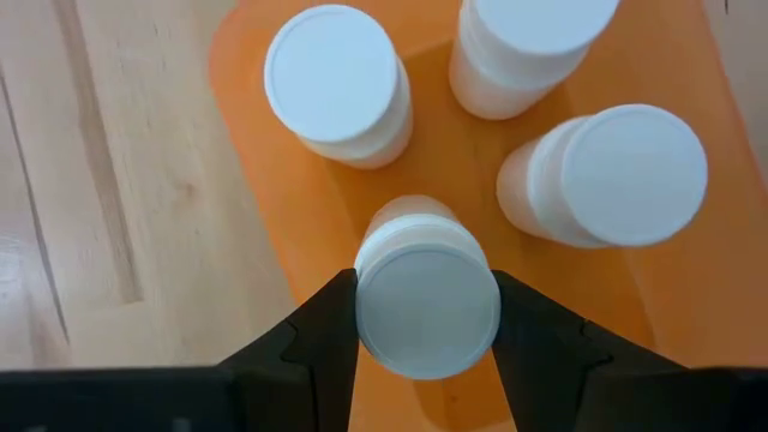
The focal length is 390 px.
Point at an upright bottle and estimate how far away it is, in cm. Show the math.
Pixel: (427, 300)
Opposite edges: (356, 289), (498, 285)
Size in the image = √((498 - 356)² + (289 - 285)²) = 142 px
Real size ≈ 3.4 cm
Distance from the camera = focal length × real size / size in the image = 390 × 3.4 / 142 = 9.3 cm
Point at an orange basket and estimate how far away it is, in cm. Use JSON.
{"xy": [672, 288], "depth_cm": 16.9}
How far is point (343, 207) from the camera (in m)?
0.179
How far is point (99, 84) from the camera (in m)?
0.185
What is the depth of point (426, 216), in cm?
11.1
